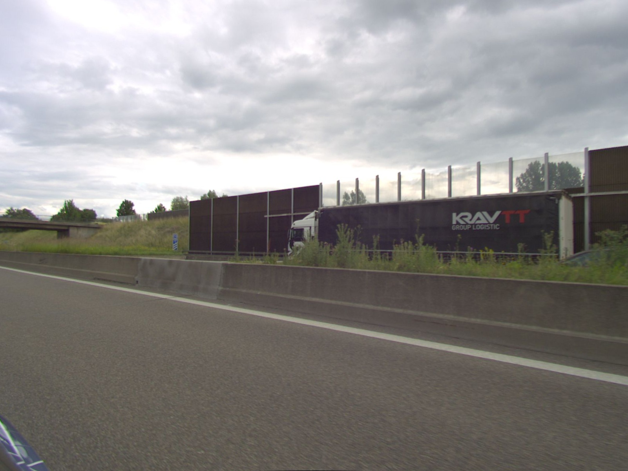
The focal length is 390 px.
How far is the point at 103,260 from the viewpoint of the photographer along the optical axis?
49.6 ft

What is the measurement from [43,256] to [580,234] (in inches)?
995

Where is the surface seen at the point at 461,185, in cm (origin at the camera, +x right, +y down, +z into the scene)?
(1027, -341, 2722)

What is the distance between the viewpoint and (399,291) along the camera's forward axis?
6.60 metres

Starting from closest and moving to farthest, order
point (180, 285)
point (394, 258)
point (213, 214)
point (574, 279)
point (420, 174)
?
point (574, 279) → point (394, 258) → point (180, 285) → point (420, 174) → point (213, 214)

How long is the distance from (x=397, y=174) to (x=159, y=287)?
22422 mm

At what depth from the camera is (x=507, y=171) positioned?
2492 cm

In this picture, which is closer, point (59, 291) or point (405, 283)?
point (405, 283)

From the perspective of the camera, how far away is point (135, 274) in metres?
13.2

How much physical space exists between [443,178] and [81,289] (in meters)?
23.6

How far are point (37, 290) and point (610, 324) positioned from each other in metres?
14.7

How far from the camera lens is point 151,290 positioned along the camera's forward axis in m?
12.2

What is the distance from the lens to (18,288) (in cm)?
1298

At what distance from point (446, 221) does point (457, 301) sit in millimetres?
14579

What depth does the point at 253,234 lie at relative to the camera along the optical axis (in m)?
41.4

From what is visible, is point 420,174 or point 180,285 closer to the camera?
point 180,285

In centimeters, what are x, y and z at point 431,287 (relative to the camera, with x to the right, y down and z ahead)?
(188, 81, 628)

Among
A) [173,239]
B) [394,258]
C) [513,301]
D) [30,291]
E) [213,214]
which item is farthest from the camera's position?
[173,239]

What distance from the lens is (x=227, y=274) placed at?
32.3 feet

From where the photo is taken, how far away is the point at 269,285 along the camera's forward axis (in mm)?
8718

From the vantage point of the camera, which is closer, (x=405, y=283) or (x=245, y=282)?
(x=405, y=283)

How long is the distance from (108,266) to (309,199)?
75.7 ft

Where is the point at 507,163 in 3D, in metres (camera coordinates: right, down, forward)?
(12.41, -4.50, 25.05)
